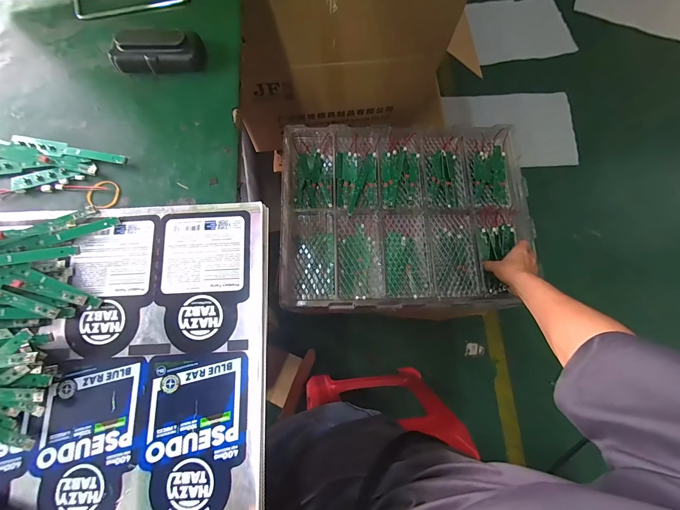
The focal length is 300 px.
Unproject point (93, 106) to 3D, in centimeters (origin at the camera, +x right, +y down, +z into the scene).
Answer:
(-30.3, -18.2, 37.0)

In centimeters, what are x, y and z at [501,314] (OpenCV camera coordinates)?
(56.7, 20.8, 105.9)

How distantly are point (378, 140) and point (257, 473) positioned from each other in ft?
2.246

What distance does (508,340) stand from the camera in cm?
107.6

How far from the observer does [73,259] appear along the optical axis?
1.005 feet

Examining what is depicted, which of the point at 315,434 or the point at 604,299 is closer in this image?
the point at 315,434

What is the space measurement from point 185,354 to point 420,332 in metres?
0.896

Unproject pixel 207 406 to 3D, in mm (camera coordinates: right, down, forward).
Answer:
(-123, 140, 279)

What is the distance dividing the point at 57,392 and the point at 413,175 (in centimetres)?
68.9

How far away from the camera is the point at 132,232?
317 mm

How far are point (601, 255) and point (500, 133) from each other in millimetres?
1238

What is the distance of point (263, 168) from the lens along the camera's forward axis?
1141 millimetres

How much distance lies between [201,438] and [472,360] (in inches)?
39.32

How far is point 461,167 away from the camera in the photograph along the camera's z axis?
728 mm

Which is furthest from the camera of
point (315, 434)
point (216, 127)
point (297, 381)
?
point (297, 381)

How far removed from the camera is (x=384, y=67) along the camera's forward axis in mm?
768

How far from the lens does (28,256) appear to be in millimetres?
290

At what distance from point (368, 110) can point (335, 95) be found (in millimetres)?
123

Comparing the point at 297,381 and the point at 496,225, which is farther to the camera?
the point at 297,381

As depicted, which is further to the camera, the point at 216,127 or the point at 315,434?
the point at 315,434

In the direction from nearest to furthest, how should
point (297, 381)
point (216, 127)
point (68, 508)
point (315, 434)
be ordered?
point (68, 508)
point (216, 127)
point (315, 434)
point (297, 381)

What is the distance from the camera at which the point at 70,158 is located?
13.47 inches

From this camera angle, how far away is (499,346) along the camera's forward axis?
1049 millimetres
